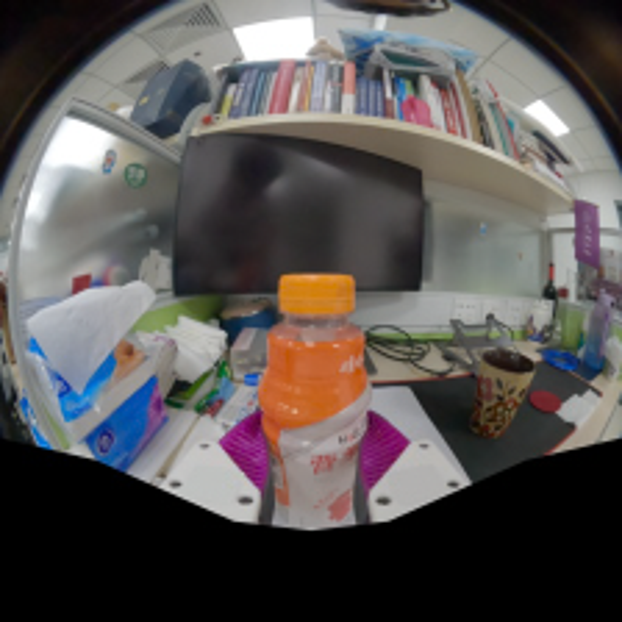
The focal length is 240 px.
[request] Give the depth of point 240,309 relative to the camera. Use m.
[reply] 0.630 metres
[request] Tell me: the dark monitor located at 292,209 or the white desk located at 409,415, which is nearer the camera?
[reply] the white desk
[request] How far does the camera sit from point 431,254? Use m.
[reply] 0.619 metres
